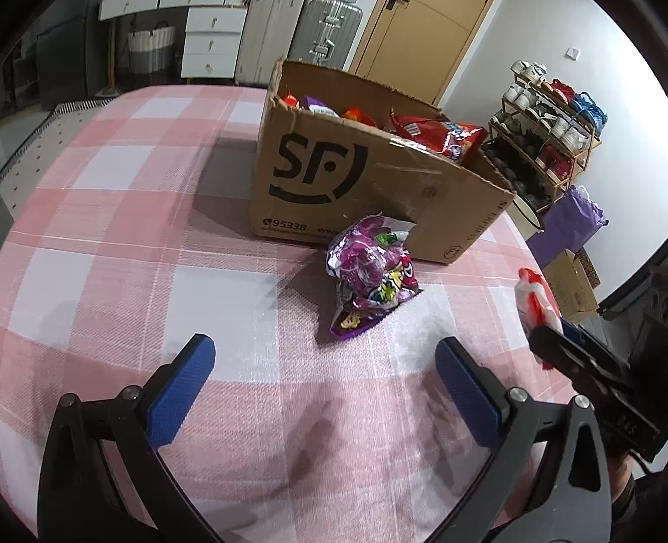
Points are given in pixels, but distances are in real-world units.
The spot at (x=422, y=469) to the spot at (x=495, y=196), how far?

Approx. 21.0 cm

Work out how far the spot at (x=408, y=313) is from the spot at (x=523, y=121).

Approx. 188.0 cm

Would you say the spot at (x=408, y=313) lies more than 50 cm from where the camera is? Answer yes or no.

No

